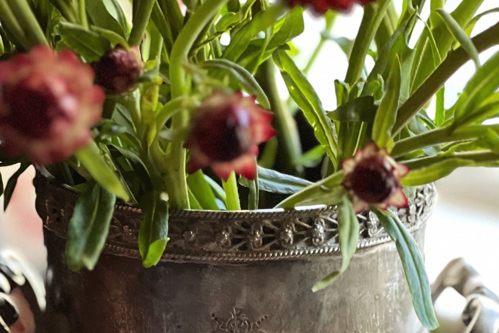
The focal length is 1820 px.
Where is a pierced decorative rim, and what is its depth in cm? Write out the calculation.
Location: (234, 227)
Edge pixels: (44, 224), (421, 227)
Apparent span = √((421 - 44)² + (227 - 224)²) = 377 px
Actual span ≈ 11.0 cm
Distance from the camera = focal length · actual span / apparent span = 1820 · 11.0 / 377 = 53.1 cm
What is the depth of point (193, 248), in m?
0.53
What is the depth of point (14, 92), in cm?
43.5
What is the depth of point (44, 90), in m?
0.43
